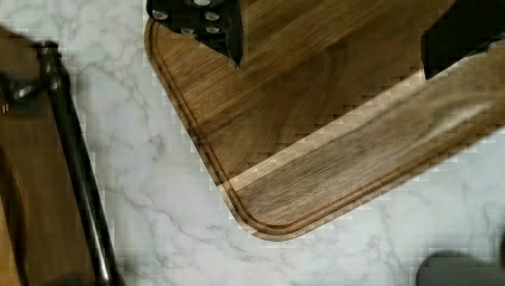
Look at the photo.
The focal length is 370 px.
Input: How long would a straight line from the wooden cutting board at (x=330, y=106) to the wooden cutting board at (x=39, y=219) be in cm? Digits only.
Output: 31.3
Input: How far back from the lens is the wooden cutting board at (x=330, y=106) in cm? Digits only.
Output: 39.2
